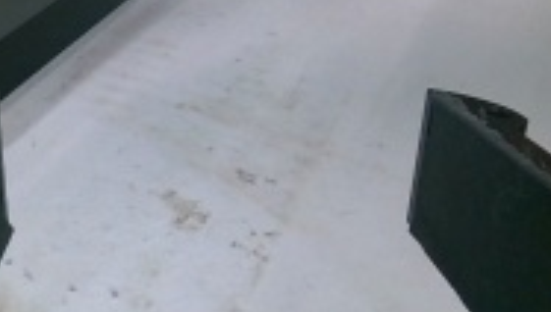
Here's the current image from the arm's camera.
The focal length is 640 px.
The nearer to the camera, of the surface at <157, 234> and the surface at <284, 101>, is the surface at <157, 234>.
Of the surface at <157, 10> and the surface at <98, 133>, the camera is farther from the surface at <157, 10>.
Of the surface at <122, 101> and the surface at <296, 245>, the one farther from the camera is the surface at <122, 101>.
